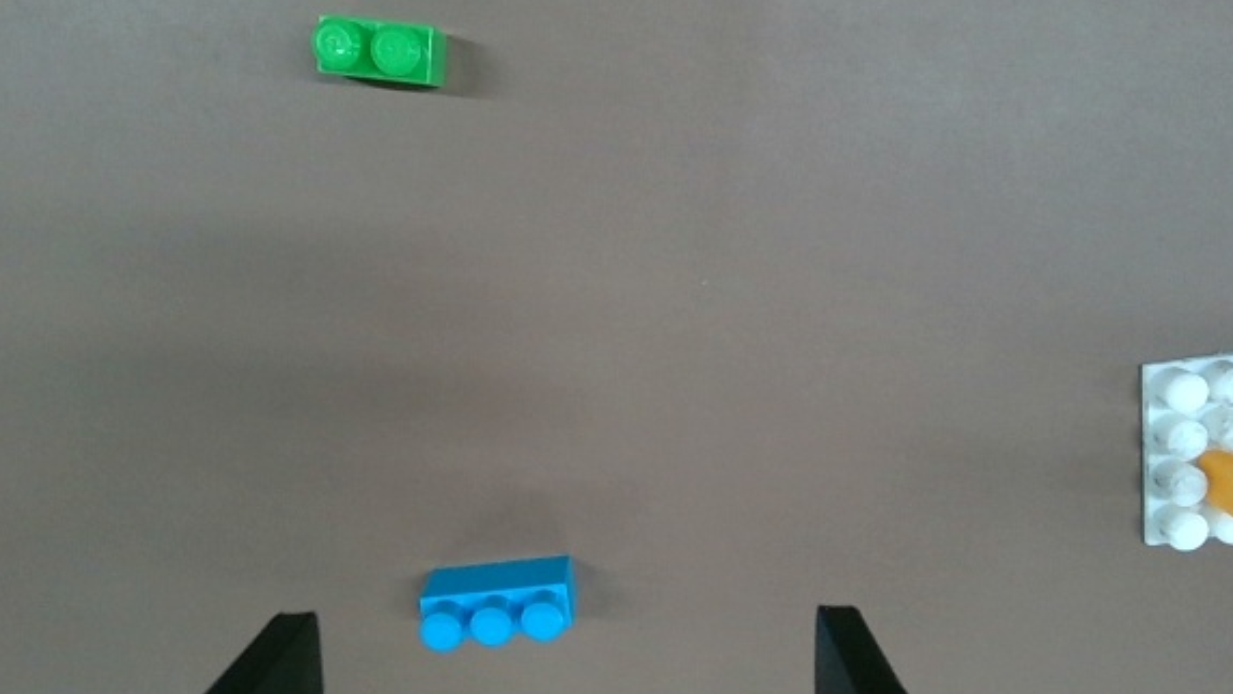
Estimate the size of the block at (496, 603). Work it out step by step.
Actual span ≈ 9.6 cm
Edges: (421, 610), (573, 596)
Span in the image = √((573 - 421)² + (610 - 596)²) = 153 px
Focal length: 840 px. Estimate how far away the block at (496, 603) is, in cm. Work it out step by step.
Distance from the camera = focal length · actual span / span in the image = 840 · 9.6 / 153 = 52.7 cm
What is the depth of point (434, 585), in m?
0.55
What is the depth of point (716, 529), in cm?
56.0
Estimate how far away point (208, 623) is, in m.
0.57
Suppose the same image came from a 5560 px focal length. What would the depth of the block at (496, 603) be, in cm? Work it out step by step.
Distance from the camera = focal length · actual span / span in the image = 5560 · 9.6 / 153 = 348.9 cm
